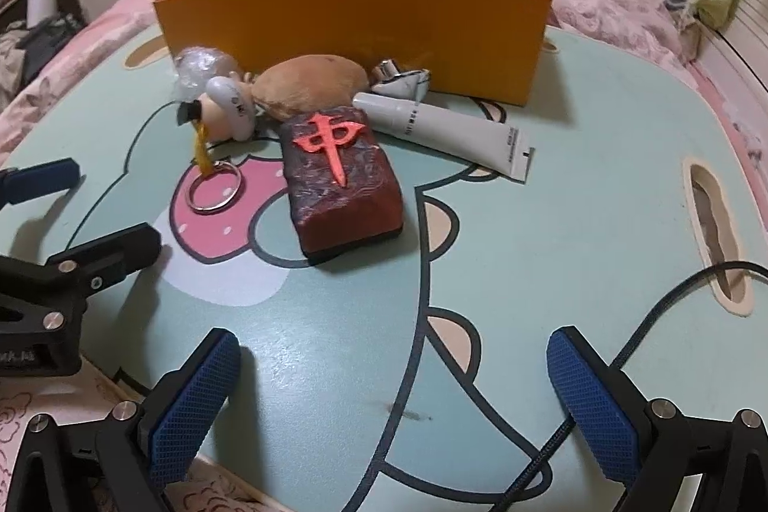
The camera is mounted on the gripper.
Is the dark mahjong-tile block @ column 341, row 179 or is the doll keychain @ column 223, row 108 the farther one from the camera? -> doll keychain
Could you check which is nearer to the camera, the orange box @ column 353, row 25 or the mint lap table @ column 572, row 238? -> mint lap table
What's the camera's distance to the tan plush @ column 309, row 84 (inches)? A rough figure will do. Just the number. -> 6
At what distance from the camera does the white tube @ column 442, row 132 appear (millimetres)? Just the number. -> 157
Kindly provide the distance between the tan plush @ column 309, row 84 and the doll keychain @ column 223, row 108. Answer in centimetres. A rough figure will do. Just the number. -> 4
